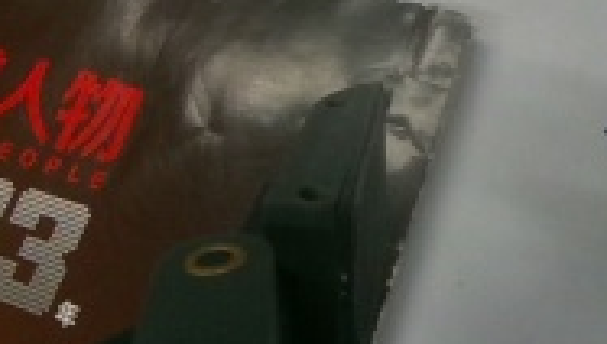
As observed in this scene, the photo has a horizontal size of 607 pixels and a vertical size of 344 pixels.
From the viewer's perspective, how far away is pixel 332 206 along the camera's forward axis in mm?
73

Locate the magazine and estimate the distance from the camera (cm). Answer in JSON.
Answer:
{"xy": [86, 124], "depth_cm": 16.3}

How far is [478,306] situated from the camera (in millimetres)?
130

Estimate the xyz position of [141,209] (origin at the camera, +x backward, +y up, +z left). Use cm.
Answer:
(-15.3, -0.7, 3.2)

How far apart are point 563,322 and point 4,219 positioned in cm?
11.5

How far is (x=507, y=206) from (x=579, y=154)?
0.67 inches

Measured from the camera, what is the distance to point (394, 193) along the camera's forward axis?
0.138 meters

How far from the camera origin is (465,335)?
0.129m

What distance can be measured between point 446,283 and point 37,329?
80 millimetres

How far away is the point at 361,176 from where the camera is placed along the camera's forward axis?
0.260 ft

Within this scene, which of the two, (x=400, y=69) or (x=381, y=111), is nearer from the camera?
(x=381, y=111)

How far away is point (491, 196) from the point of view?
13.3cm

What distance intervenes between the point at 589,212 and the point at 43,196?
0.366ft

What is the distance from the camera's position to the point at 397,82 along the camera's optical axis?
0.144 m

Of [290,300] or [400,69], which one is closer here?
[290,300]

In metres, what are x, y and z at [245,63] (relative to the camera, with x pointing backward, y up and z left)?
(-0.155, 0.023, 0.012)

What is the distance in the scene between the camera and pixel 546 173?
0.427ft

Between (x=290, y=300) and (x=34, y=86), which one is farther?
(x=34, y=86)
